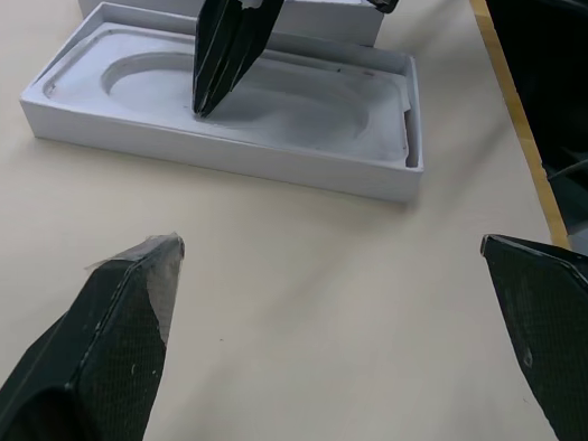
The estimated depth of point 140,395 from the camera is 0.071 m.
From where the picture was taken, point 540,322 is about 0.080 m away.
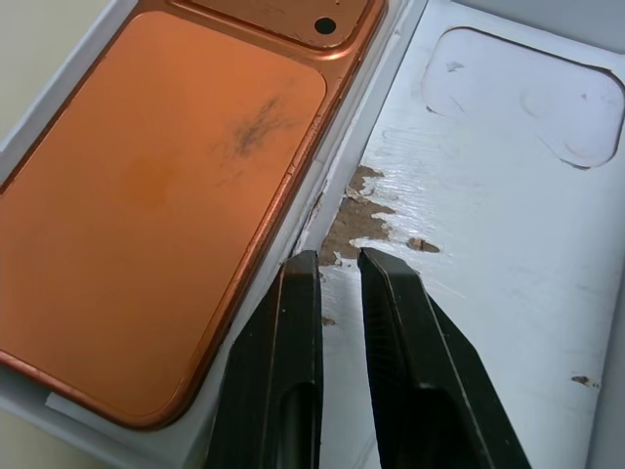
The estimated depth of point 190,223 from the camera is 0.099 m.
From where the picture was taken, point 33,267 is about 0.094 m away.
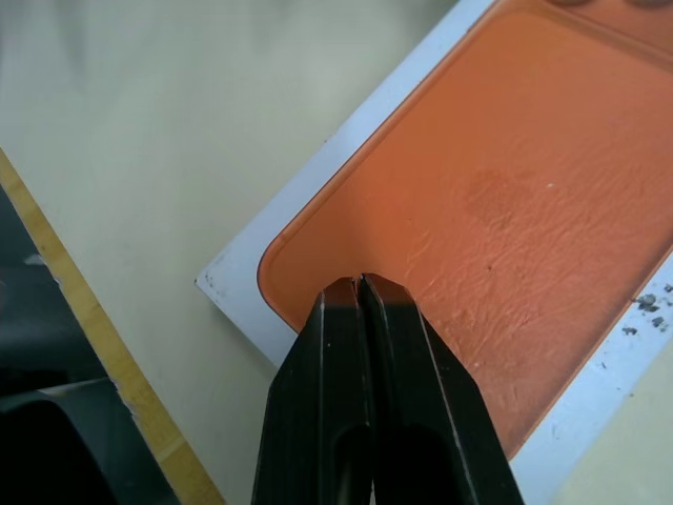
The estimated depth of point 666,130 from the camera is 0.107 m.
From where the picture was taken, point 353,149 is about 0.123 m away.
